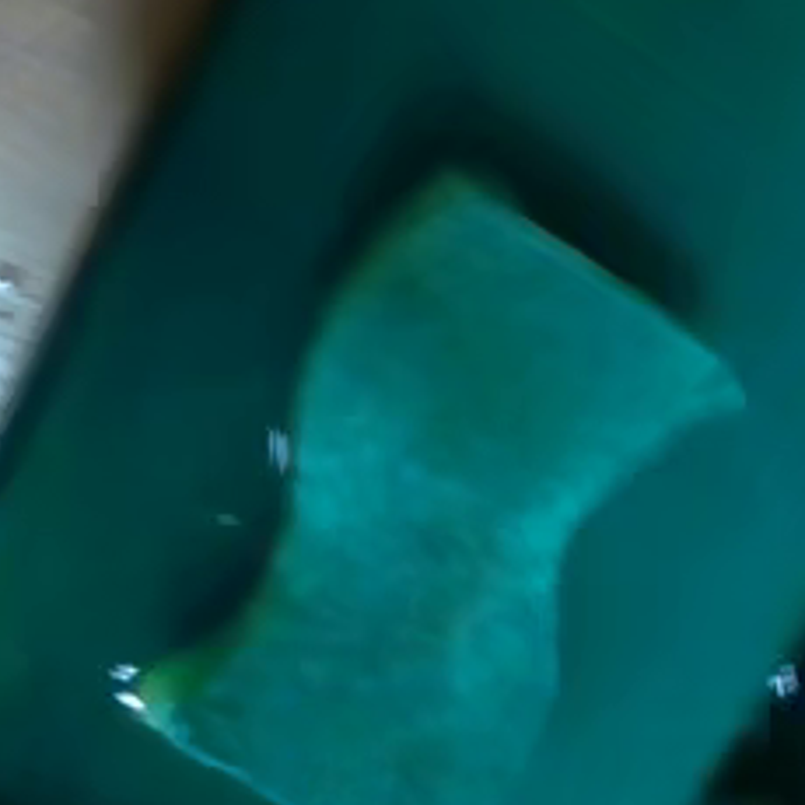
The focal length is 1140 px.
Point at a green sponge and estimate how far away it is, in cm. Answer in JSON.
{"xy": [505, 383], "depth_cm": 20.0}
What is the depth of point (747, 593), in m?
0.250
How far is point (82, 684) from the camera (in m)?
0.229
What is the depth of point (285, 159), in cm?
20.8
